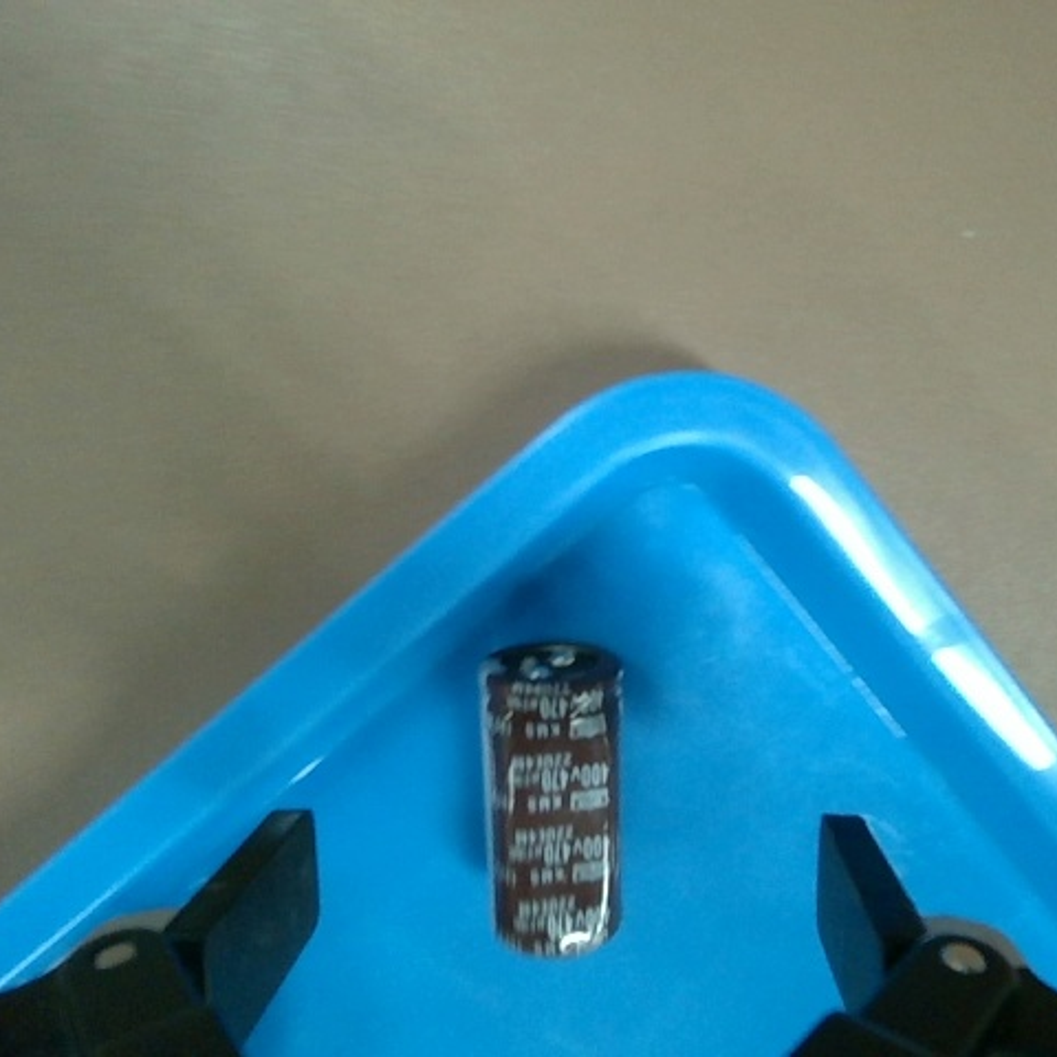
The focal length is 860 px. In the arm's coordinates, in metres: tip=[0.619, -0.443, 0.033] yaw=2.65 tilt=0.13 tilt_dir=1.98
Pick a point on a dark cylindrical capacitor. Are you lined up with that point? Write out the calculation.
Dark cylindrical capacitor: at (556, 796)
Going straight down, the gripper lands at: (566, 840)
Gap right in the image: about -0.002 m
Gap up in the image: about 0.010 m
Image right, in the arm's axes = (cos(yaw), sin(yaw)) = (cos(2.65), sin(2.65)) = (-0.882, 0.472)
Image up, in the arm's axes = (-sin(yaw), cos(yaw)) = (-0.472, -0.882)
Move = gap right * image right + gap up * image up = -0.002 * (-0.882, 0.472) + 0.010 * (-0.472, -0.882) = (-0.003, -0.010) m
Target = tip + move = (0.619, -0.443) + (-0.003, -0.010) = (0.616, -0.453) m
Distance to move = sqrt((-0.003)^2 + (-0.010)^2) = 0.010 m
Lined up (within 0.02 m)? 0.010 < 0.02, so yes
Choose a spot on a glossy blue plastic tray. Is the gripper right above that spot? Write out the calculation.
Glossy blue plastic tray: at (945, 659)
Going straight down, the gripper lands at: (566, 840)
Gap right in the image: about 0.076 m
Gap up in the image: about 0.035 m
Image right, in the arm's axes = (cos(yaw), sin(yaw)) = (cos(2.65), sin(2.65)) = (-0.882, 0.472)
Image up, in the arm's axes = (-sin(yaw), cos(yaw)) = (-0.472, -0.882)
Move = gap right * image right + gap up * image up = 0.076 * (-0.882, 0.472) + 0.035 * (-0.472, -0.882) = (-0.084, 0.005) m
Target = tip + move = (0.619, -0.443) + (-0.084, 0.005) = (0.535, -0.438) m
Distance to move = sqrt((-0.084)^2 + 0.005^2) = 0.084 m
Lined up (within 0.02 m)? 0.084 >= 0.02, so no
